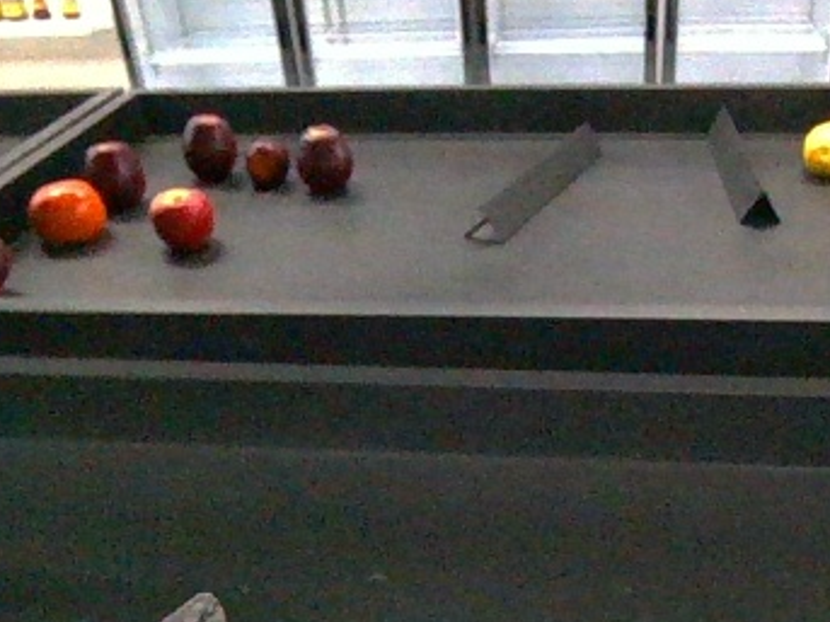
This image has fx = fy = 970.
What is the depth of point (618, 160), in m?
1.395
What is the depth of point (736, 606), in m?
0.662
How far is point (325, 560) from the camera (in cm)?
70.9
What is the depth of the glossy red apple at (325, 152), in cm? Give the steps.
Physical size ≈ 9.1 cm
Edge pixels: (325, 124), (325, 194)
Size in pixels = 194 − 124 = 70 px
Distance = focal length × physical size / size in pixels = 970 × 9.1 / 70 = 126.1 cm
